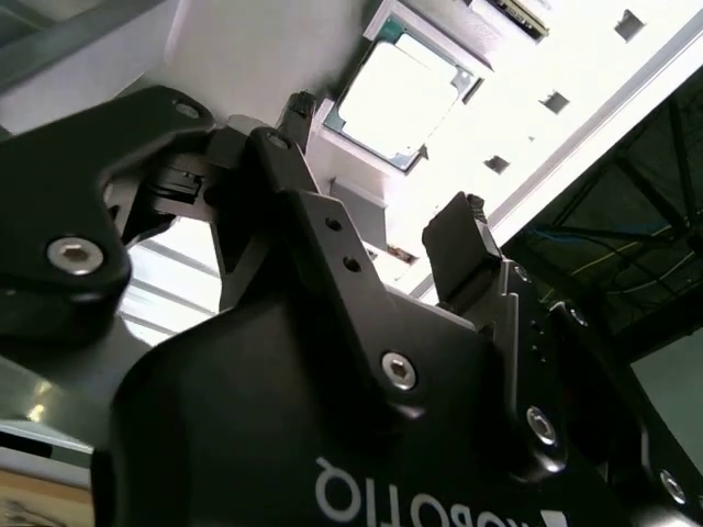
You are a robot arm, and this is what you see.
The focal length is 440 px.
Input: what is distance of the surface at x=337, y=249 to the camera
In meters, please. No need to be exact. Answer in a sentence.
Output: From the viewpoint of this photo, the surface at x=337, y=249 is 0.09 m away.
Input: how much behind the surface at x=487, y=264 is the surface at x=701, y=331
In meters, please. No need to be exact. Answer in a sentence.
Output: The additional distance from the camera to the surface at x=701, y=331, beyond the surface at x=487, y=264, is 0.90 m.
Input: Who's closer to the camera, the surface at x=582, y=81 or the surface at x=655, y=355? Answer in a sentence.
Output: In the comparison between the surface at x=582, y=81 and the surface at x=655, y=355, the closer to the camera is the surface at x=582, y=81.
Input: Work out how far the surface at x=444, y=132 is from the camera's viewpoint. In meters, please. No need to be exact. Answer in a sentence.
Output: The z-distance from the camera to the surface at x=444, y=132 is 0.22 m.
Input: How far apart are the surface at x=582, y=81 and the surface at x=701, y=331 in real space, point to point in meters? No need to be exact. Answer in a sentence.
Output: A string stretched from the surface at x=582, y=81 to the surface at x=701, y=331 would measure 1.13 m.
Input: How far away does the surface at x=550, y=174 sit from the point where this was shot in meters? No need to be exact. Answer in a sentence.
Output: Relative to the camera, the surface at x=550, y=174 sits at a depth of 0.23 m.
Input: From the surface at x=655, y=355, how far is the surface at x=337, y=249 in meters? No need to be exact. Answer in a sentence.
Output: The Euclidean distance from the surface at x=655, y=355 to the surface at x=337, y=249 measures 1.33 m.
